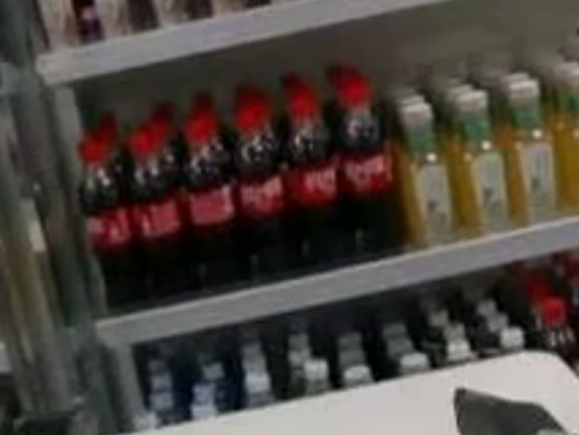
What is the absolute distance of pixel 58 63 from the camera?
3.821ft

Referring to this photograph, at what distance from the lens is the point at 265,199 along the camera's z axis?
1.20 m

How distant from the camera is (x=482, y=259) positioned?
1.21 meters

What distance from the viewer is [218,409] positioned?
1255 millimetres

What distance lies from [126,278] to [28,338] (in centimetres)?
17.2

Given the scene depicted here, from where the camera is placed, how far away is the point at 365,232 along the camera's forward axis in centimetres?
122.9

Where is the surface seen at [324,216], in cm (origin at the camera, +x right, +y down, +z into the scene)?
(4.6, -0.2, 121.4)

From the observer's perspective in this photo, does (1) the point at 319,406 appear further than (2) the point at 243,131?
No

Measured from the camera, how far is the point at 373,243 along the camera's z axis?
1.23 meters

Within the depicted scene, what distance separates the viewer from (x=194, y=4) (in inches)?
47.44

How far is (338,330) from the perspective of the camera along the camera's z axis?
1.40m

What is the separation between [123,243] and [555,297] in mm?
610

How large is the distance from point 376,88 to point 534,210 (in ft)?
1.31

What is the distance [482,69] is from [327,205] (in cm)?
36.0

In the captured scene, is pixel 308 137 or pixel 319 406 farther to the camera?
pixel 308 137

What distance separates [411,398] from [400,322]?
0.75 m

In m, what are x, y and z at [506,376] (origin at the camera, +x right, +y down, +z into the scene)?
(0.156, 0.114, 0.651)

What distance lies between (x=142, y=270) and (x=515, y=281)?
1.849 ft

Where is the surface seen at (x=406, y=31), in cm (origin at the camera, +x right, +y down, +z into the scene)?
(19.2, -30.7, 149.8)

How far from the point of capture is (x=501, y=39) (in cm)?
152.0

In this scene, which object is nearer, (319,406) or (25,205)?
(319,406)
